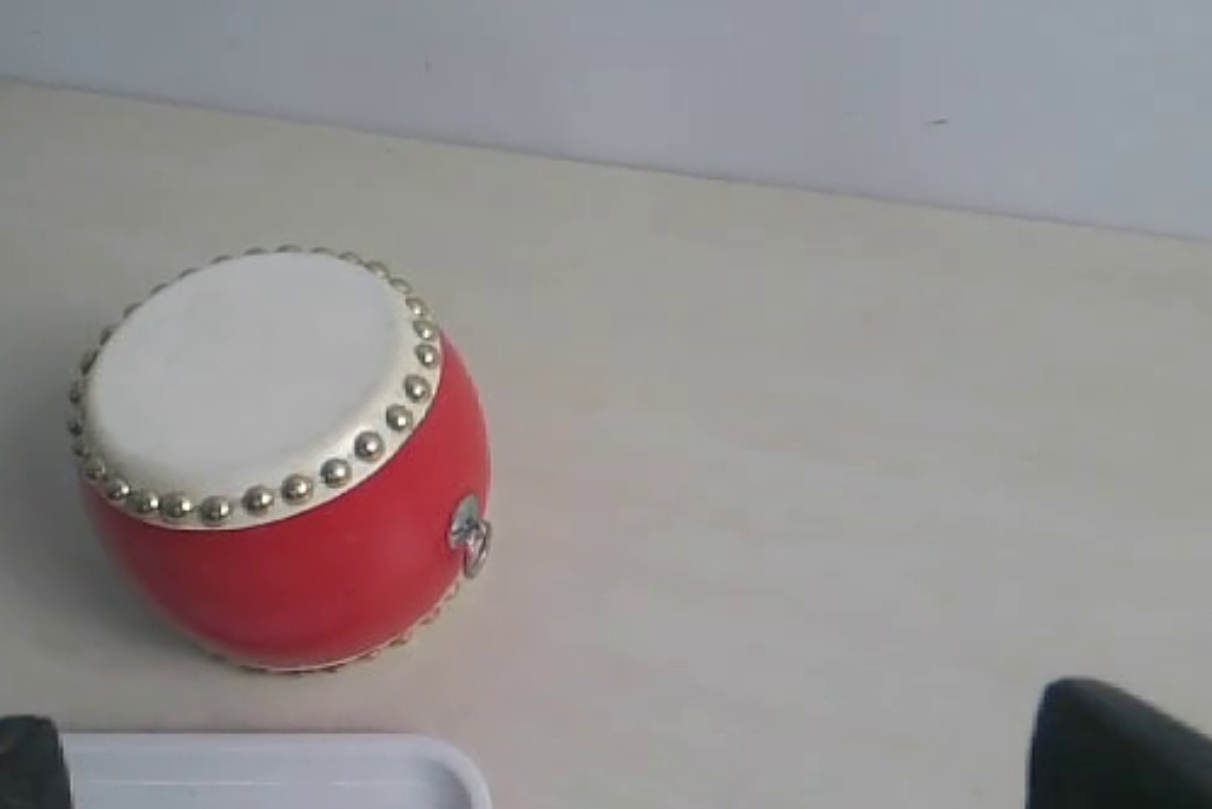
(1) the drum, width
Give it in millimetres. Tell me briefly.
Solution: The drum: about 132 mm.
